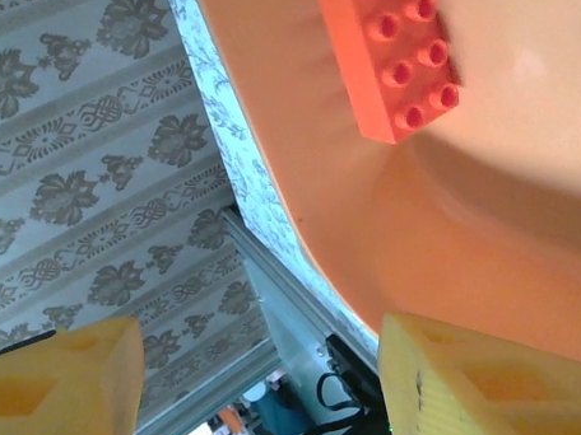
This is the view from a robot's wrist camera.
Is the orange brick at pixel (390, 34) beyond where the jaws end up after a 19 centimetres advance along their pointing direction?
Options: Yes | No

No

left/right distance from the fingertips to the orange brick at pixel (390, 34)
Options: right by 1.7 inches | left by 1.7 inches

right by 1.7 inches

